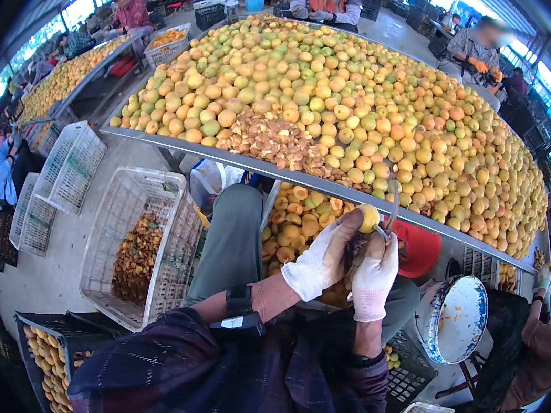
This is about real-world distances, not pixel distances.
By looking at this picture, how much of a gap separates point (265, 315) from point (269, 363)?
88mm

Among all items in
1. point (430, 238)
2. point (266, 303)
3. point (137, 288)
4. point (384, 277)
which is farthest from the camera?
point (430, 238)

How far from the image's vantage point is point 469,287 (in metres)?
0.479

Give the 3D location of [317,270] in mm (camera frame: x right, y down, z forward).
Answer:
(55, 84, 265)

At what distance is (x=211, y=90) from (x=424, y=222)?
0.653 metres

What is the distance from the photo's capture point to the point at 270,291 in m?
0.275

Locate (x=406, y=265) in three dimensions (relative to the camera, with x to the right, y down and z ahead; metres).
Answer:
(0.579, 0.260, 0.778)

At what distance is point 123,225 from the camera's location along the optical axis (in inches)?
29.32

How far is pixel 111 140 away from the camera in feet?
3.491

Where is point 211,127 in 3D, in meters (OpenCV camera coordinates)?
(-0.161, -0.197, 0.486)

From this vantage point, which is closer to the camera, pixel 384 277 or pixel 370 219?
pixel 384 277

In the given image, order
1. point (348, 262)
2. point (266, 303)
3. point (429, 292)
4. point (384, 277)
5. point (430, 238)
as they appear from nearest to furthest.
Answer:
point (384, 277) → point (266, 303) → point (348, 262) → point (429, 292) → point (430, 238)

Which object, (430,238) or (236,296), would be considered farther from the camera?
(430,238)

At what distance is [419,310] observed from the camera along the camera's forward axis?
51.2 centimetres

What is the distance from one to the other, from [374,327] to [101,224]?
906mm

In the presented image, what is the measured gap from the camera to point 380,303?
239mm

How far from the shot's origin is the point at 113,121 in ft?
1.703

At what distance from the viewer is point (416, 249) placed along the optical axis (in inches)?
31.82

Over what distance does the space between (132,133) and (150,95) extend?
0.434 feet

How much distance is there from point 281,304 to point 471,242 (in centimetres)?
52.7

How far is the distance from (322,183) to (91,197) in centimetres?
135.3

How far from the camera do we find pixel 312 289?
26.9 centimetres

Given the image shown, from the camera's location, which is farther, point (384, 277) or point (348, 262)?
point (348, 262)
